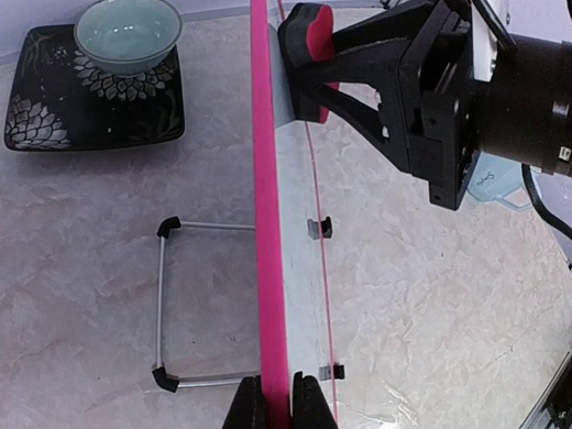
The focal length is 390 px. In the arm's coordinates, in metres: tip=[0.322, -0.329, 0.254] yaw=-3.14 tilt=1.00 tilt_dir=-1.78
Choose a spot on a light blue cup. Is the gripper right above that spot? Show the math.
Light blue cup: at (127, 33)
Where the gripper would land: (278, 392)
Error right in the picture ≈ -0.114 m
Error up in the picture ≈ 0.370 m
Picture right, in the arm's axes = (cos(yaw), sin(yaw)) = (cos(-3.14), sin(-3.14)) = (-1.000, -0.002)
Picture up, in the arm's axes = (-sin(yaw), cos(yaw)) = (0.002, -1.000)
Move = error right × picture right + error up × picture up = -0.114 × (-1.000, -0.002) + 0.370 × (0.002, -1.000) = (0.115, -0.370) m
New position = tip + move = (0.322, -0.329) + (0.115, -0.370) = (0.437, -0.699) m
Distance to move = √(0.115² + (-0.370)²) = 0.387 m
Lined up (within 0.02 m)? 0.387 ≥ 0.02, so no
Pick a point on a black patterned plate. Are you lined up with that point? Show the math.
Black patterned plate: at (68, 106)
Where the gripper would land: (278, 392)
Error right in the picture ≈ -0.159 m
Error up in the picture ≈ 0.275 m
Picture right, in the arm's axes = (cos(yaw), sin(yaw)) = (cos(-3.14), sin(-3.14)) = (-1.000, -0.002)
Picture up, in the arm's axes = (-sin(yaw), cos(yaw)) = (0.002, -1.000)
Move = error right × picture right + error up × picture up = -0.159 × (-1.000, -0.002) + 0.275 × (0.002, -1.000) = (0.160, -0.275) m
New position = tip + move = (0.322, -0.329) + (0.160, -0.275) = (0.482, -0.604) m
Distance to move = √(0.160² + (-0.275)²) = 0.318 m
Lined up (within 0.02 m)? 0.318 ≥ 0.02, so no
